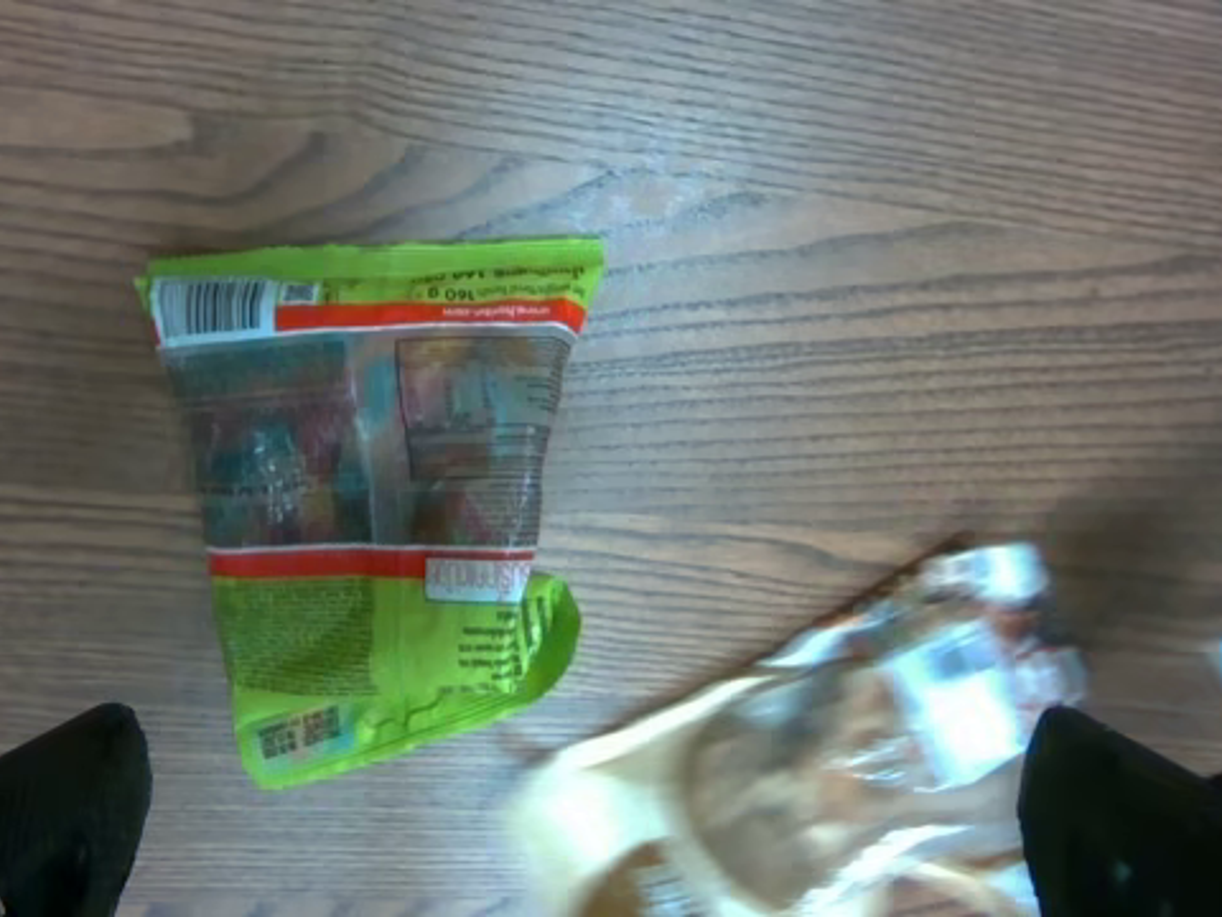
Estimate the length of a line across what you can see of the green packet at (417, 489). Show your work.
Actual size ≈ 15.4 cm
Edges: (365, 248), (470, 729)
Size in pixels = √((470 - 365)² + (729 - 248)²) = 492 px
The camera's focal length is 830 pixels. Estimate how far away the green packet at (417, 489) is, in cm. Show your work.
Depth = focal length · actual size / size in pixels = 830 · 15.4 / 492 = 26.0 cm
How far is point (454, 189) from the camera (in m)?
0.272
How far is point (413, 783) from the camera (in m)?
0.318
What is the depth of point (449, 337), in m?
0.244
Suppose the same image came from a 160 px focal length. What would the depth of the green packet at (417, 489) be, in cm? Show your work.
Depth = focal length · actual size / size in pixels = 160 · 15.4 / 492 = 5.0 cm
